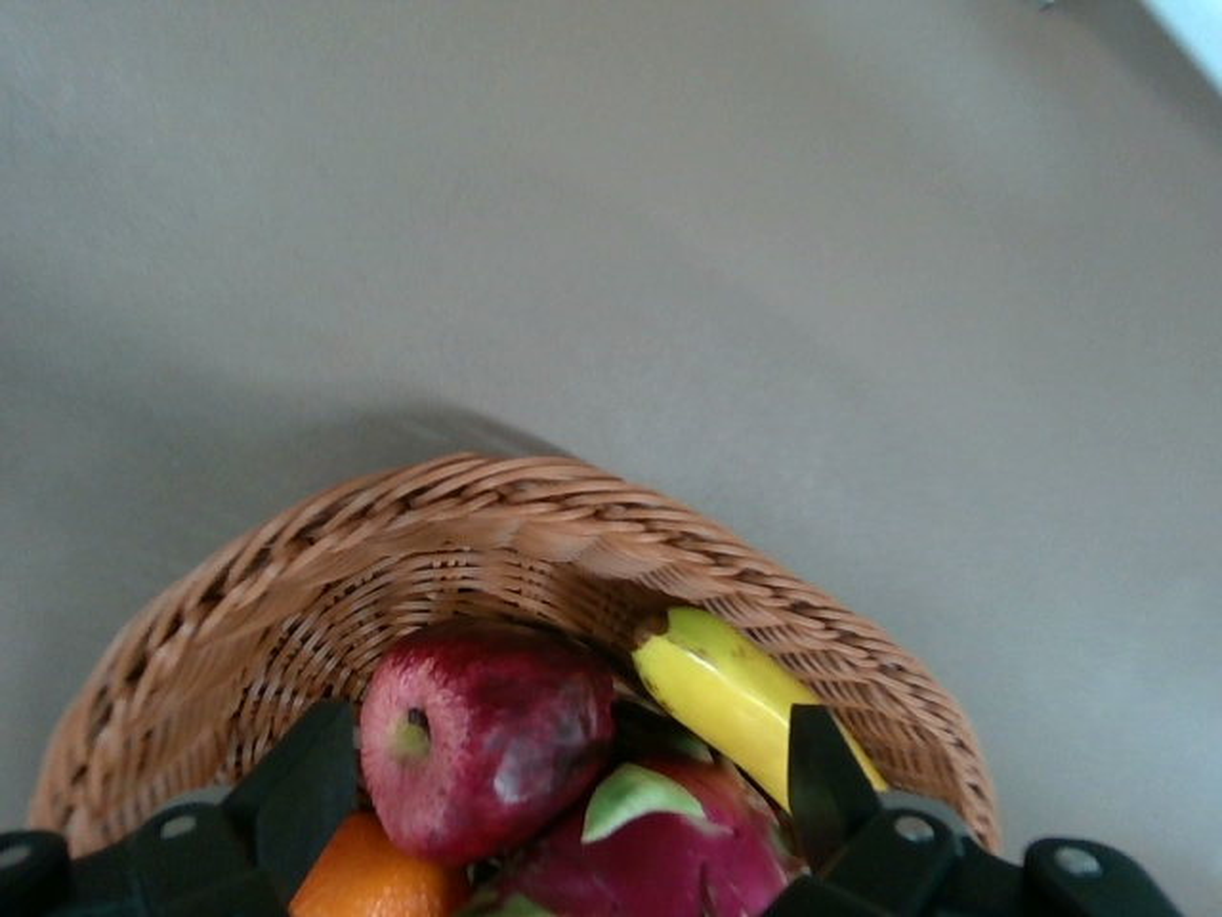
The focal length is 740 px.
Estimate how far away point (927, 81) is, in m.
0.29
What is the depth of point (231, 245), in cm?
23.6
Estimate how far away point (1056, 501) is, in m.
0.35
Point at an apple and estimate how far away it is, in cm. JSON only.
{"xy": [485, 715], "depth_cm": 21.2}
